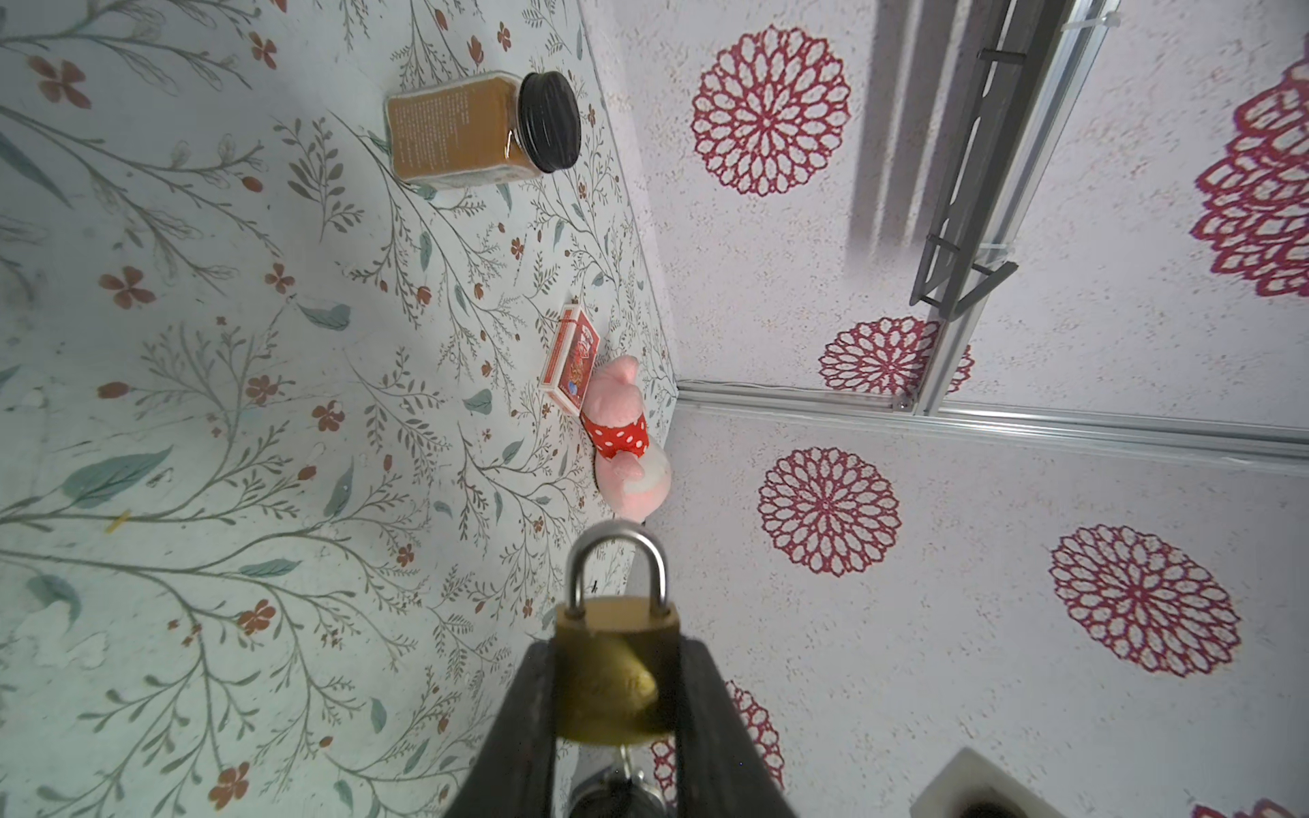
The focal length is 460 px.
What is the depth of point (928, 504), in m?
0.693
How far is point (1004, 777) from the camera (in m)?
0.126
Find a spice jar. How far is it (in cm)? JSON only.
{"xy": [488, 129], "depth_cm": 23.6}
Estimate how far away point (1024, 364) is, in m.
0.642
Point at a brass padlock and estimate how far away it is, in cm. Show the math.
Location: (615, 634)
Edges: (555, 632), (679, 632)
Apparent size = 679 − 555 = 124 px
Physical size ≈ 2.4 cm
Distance from the camera = focal length × physical size / apparent size = 460 × 2.4 / 124 = 8.9 cm
